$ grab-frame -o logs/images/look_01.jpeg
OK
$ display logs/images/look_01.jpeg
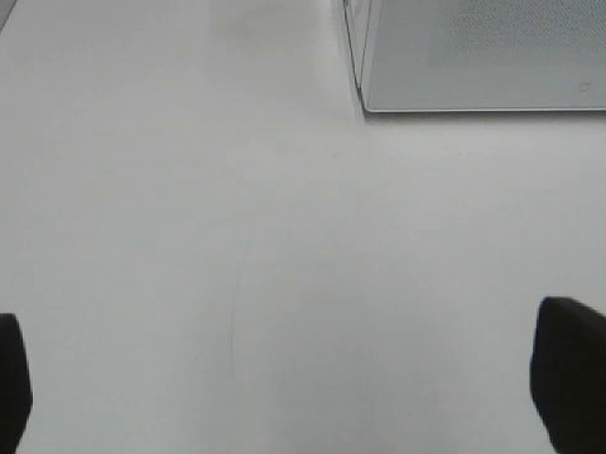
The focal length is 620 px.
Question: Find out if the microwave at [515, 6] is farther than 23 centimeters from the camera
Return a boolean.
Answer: true

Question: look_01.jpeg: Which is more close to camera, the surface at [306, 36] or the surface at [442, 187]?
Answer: surface at [442, 187]

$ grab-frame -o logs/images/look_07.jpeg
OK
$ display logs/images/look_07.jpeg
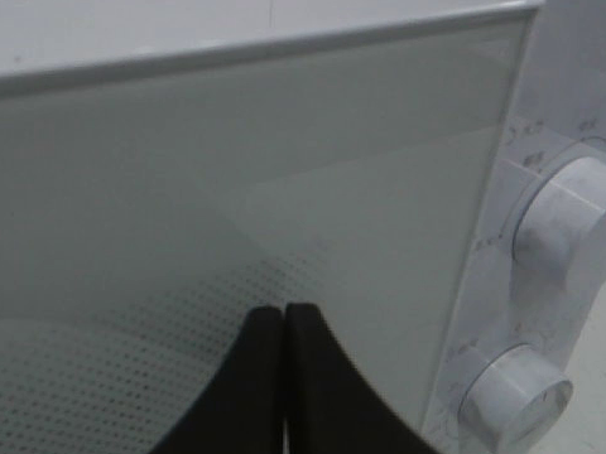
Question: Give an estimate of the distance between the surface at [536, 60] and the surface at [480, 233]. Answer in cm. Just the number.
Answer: 4.9

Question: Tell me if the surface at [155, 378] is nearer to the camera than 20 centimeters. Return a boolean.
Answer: true

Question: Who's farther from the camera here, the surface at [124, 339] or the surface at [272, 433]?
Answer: surface at [124, 339]

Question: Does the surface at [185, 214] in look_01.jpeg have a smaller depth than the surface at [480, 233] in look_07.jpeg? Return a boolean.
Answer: false

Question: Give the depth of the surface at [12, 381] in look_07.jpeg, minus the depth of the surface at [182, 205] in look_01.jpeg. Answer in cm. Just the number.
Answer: -37.6

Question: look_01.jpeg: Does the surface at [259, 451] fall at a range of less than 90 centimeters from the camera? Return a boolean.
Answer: true

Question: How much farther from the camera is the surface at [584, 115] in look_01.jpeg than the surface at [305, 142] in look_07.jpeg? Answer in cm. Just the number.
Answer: 44.2

